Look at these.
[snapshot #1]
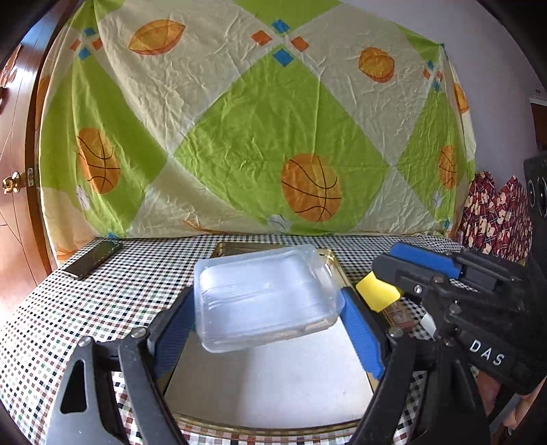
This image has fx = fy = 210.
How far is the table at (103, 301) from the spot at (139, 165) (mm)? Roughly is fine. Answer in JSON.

{"value_mm": 296}

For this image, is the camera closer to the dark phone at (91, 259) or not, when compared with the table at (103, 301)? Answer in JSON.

{"value": false}

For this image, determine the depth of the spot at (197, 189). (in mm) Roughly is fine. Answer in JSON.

{"value_mm": 440}

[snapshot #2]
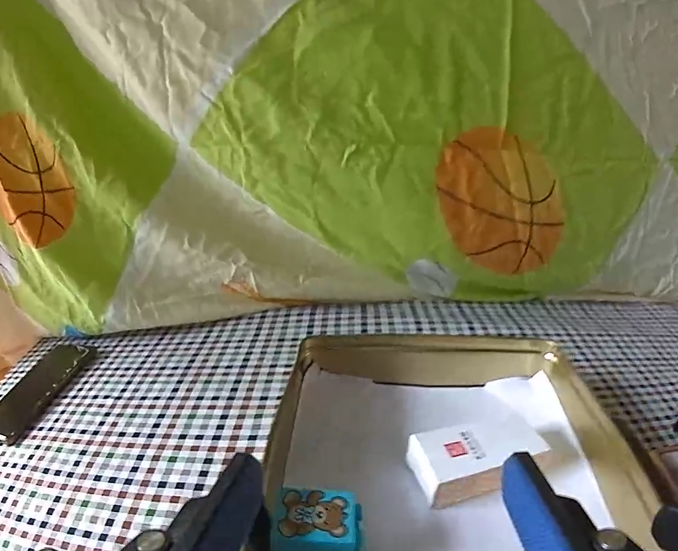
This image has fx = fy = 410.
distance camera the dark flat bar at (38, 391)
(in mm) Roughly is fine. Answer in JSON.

{"value_mm": 311}

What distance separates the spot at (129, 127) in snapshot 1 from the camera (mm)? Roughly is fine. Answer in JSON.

{"value_mm": 346}

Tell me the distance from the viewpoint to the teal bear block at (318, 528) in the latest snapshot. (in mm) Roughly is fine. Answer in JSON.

{"value_mm": 154}

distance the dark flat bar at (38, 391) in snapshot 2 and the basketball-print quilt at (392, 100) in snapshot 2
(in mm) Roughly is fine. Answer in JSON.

{"value_mm": 439}

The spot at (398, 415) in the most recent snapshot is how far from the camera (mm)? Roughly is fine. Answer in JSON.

{"value_mm": 271}

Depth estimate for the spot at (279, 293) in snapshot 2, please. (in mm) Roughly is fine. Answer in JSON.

{"value_mm": 443}

